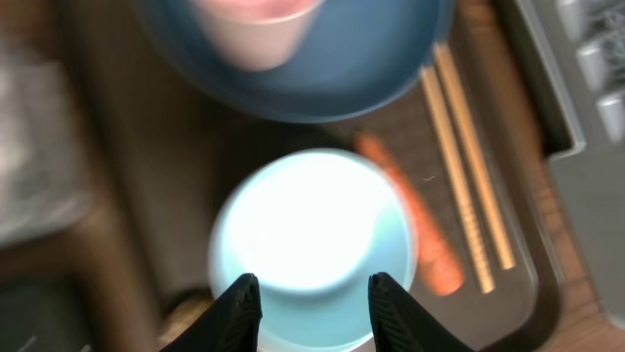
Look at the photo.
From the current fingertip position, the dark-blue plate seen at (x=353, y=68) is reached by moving 3.0 cm to the right, 3.9 cm up and 19.1 cm forward.
